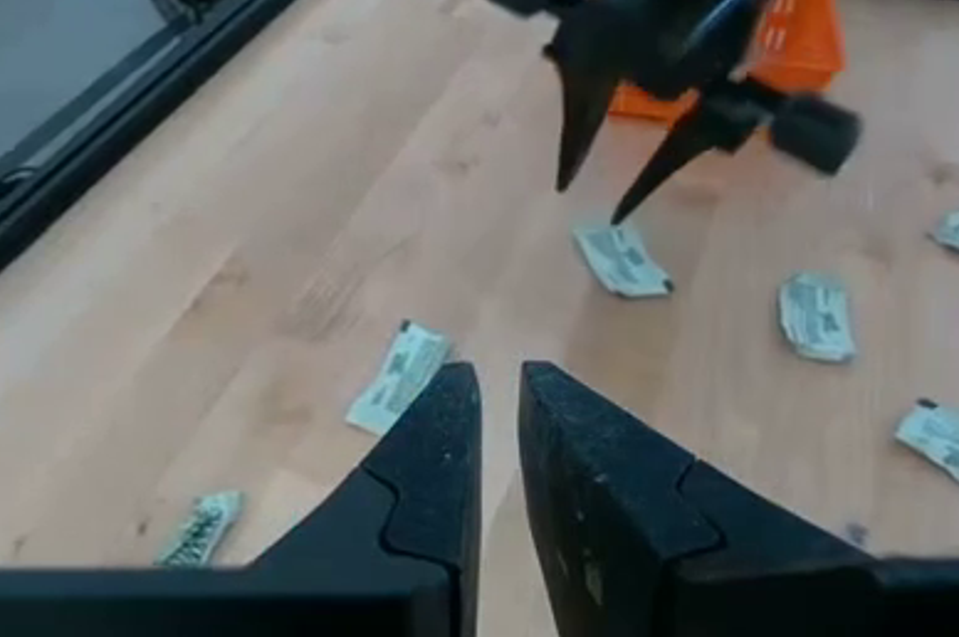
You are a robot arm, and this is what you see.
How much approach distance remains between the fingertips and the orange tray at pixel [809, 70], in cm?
approximately 36.6 cm
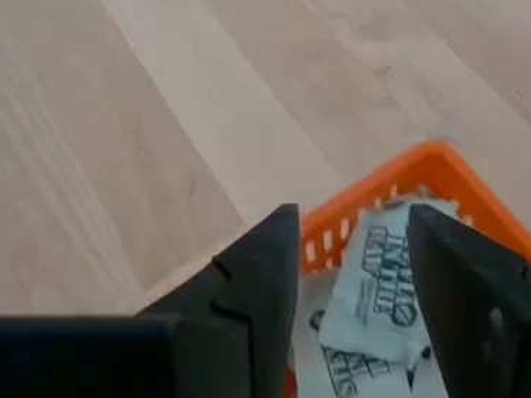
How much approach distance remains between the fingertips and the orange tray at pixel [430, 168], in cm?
approximately 4.2 cm
